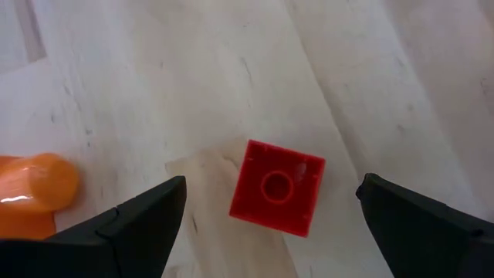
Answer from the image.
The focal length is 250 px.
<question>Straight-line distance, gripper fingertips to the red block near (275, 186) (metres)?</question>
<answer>The gap is 0.008 m.</answer>
